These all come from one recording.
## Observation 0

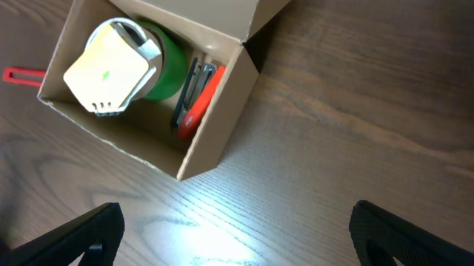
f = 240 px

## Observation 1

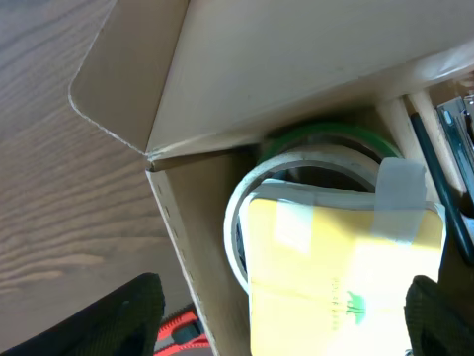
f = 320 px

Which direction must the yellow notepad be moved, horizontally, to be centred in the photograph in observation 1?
left

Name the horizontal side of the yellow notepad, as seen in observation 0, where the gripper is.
right

